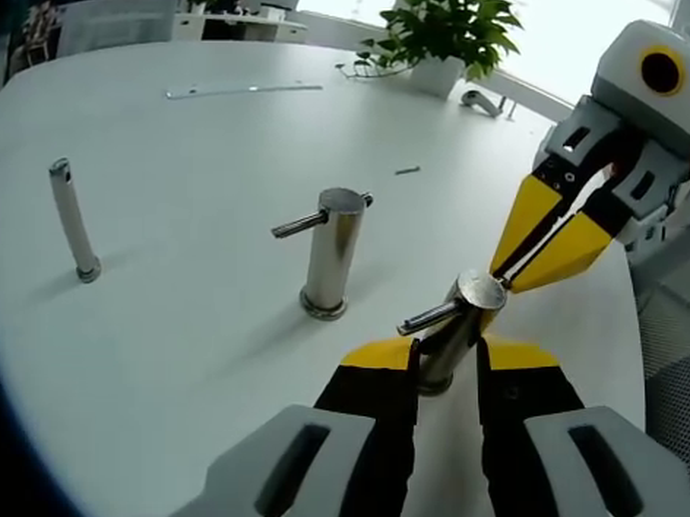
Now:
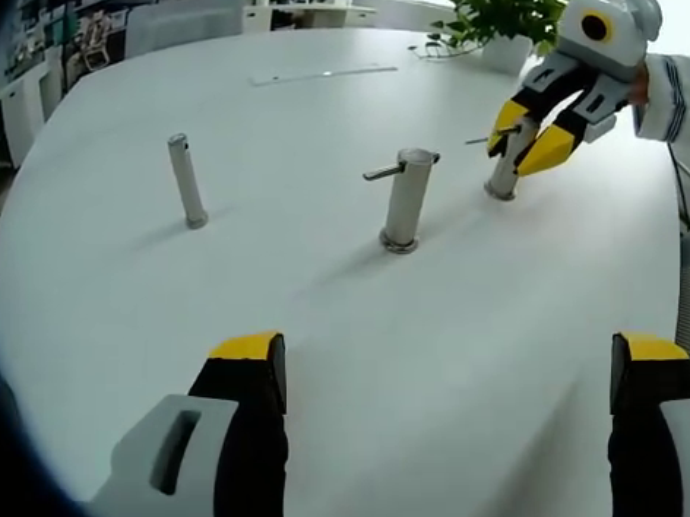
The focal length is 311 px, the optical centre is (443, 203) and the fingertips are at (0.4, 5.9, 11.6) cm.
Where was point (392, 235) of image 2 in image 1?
[315, 298]
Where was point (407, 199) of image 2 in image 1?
[332, 254]
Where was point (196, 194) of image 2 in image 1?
[84, 237]
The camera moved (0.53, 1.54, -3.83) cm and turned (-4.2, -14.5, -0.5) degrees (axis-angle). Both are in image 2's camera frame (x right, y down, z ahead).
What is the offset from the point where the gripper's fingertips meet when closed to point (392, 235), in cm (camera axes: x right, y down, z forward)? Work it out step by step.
In image 1: (315, 298)
Lens distortion: too large to triangulate
Estimated depth ≈ 19.1 cm
Right of the camera = (x - centre x) * depth / focal length = (392 - 443) * 19.1 / 311 = -3.1 cm
Down from the camera = (y - centre y) * depth / focal length = (235 - 203) * 19.1 / 311 = 2.0 cm
From the fingertips = (right, down, depth) - fingertips = (-3.1, 2.0, 19.1) - (0.4, 5.9, 11.6) = (-3.5, -3.9, 7.5) cm
Is that point where the fingertips would close? no
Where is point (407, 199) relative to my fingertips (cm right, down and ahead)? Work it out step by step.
In image 1: (332, 254)
Lens distortion: too large to triangulate
Estimated depth ≈ 17.3 cm
Right of the camera = (x - centre x) * depth / focal length = (407 - 443) * 17.3 / 311 = -2.0 cm
Down from the camera = (y - centre y) * depth / focal length = (199 - 203) * 17.3 / 311 = -0.2 cm
From the fingertips = (right, down, depth) - fingertips = (-2.0, -0.2, 17.3) - (0.4, 5.9, 11.6) = (-2.4, -6.1, 5.7) cm
Is that point where the fingertips would close? no
